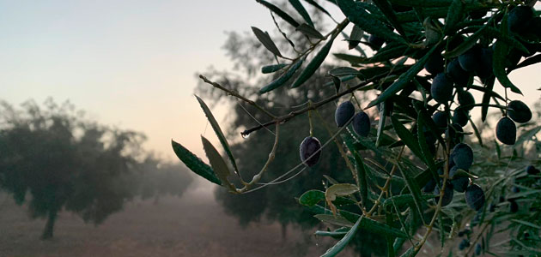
In the real world, how wide is the narrow green leaf at (502,59)?
~1 cm.
Determine whether the small unripe olive at (310,151) is narrower than 3.7 cm. Yes or no?
Yes.
how far apart the narrow green leaf at (502,59) and the small unripe olive at (310,151)
~15 cm.
Check the length of the narrow green leaf at (502,59).
~5 cm.
